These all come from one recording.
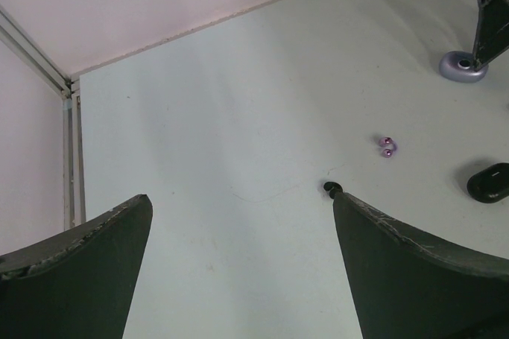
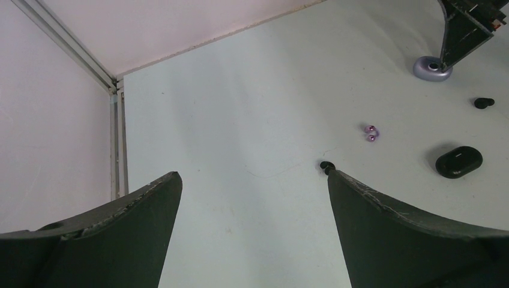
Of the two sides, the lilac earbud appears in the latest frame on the right.
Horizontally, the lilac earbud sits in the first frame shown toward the right.
